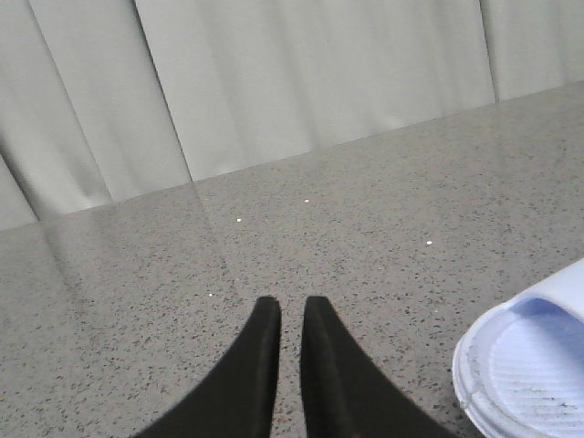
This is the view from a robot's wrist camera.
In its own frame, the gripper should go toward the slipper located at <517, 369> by 9.0 centimetres to the right and 5.3 centimetres down.
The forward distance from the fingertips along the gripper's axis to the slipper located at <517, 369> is 4.6 centimetres.
